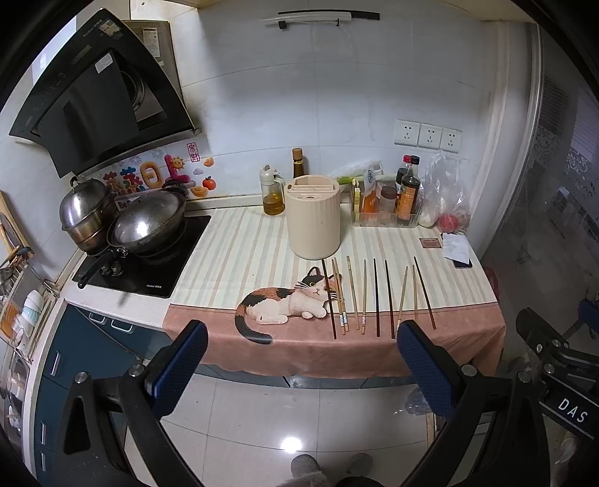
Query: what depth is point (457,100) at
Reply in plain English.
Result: The depth of point (457,100) is 500 mm.
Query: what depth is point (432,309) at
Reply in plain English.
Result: The depth of point (432,309) is 513 mm.
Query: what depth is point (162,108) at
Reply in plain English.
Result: The depth of point (162,108) is 499 mm.
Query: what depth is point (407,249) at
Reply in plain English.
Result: The depth of point (407,249) is 669 mm.
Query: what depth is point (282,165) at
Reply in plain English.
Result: The depth of point (282,165) is 773 mm.
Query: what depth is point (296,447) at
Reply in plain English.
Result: The depth of point (296,447) is 842 mm.
